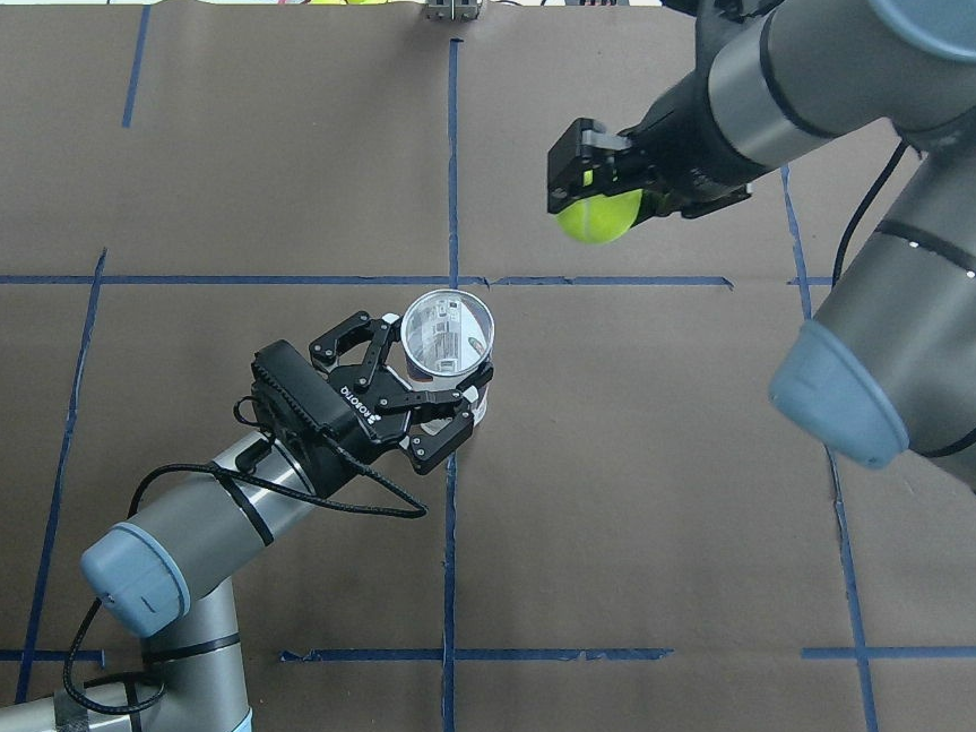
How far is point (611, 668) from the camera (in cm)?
75.4
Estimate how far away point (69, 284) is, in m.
0.893
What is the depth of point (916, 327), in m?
0.383
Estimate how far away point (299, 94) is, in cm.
98.6
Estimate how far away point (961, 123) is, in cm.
36.6
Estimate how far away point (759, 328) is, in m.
0.882
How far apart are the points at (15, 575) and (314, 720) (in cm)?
33.0
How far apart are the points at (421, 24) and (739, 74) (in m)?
0.706
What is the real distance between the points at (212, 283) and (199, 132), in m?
0.208
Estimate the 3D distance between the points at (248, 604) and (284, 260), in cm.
37.8
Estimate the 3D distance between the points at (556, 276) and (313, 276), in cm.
27.6
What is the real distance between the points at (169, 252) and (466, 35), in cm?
46.7
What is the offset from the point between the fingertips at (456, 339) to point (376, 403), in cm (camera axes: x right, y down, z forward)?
-6.2, 5.2, -5.0
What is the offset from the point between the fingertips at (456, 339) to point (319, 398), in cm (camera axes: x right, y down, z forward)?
-8.8, 4.5, -14.6
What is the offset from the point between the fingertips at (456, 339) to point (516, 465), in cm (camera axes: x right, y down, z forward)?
6.0, 12.4, 15.1
